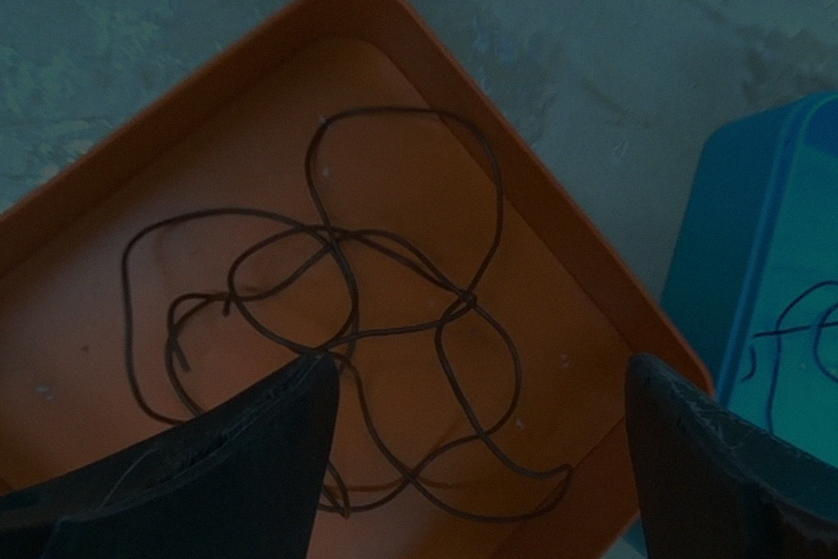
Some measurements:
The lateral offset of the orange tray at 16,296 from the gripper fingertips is 5.9 inches left.
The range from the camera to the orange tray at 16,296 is 8.5 inches.
